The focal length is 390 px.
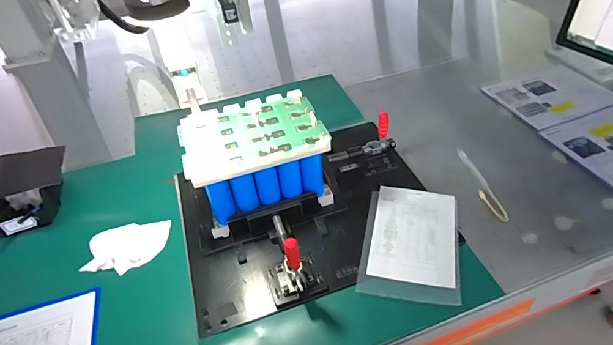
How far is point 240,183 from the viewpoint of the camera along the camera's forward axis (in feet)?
2.25

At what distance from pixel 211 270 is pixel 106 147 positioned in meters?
1.36

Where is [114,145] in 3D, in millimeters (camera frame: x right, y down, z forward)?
(-864, -123, 1831)

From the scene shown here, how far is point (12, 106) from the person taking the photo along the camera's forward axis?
132.2 centimetres

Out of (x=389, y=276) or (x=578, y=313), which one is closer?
(x=389, y=276)

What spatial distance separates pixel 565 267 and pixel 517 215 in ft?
0.39

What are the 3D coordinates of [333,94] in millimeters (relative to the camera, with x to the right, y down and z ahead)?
(72, -206, 1032)

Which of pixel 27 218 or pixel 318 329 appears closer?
pixel 318 329

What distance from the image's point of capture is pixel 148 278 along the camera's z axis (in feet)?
2.29

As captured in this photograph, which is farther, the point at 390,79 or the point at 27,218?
the point at 390,79

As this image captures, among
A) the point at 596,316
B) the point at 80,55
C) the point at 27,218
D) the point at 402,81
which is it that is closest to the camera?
the point at 27,218

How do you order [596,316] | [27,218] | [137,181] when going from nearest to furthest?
1. [27,218]
2. [137,181]
3. [596,316]

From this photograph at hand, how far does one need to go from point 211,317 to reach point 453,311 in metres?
0.38

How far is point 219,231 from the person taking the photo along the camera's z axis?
722 millimetres

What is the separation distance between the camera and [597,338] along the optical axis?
1.39 m

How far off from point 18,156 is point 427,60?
160.7cm

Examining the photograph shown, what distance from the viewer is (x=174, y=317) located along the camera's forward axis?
64.0cm

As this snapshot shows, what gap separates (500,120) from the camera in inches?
36.30

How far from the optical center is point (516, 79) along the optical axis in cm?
100.9

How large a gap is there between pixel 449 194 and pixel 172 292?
1.758 ft

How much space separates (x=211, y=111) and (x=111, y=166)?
0.33 meters

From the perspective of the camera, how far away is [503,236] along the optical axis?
69.3 centimetres

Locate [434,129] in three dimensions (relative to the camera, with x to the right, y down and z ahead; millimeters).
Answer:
(322, -107, 965)
